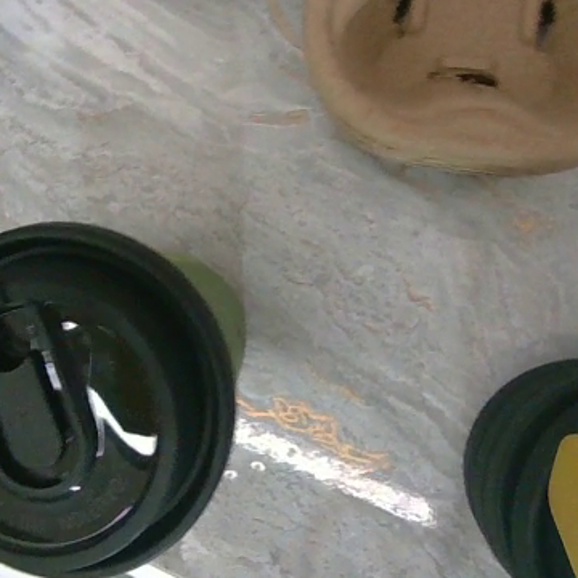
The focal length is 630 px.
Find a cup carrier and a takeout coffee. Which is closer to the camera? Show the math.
Cup carrier: at (509, 0), depth: about 20.7 cm
Takeout coffee: at (65, 394), depth: about 13.9 cm
Comparison: 13.9 < 20.7
Closer to the camera: takeout coffee
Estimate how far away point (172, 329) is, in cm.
14.5
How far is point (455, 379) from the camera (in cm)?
24.5
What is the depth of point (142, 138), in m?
0.27
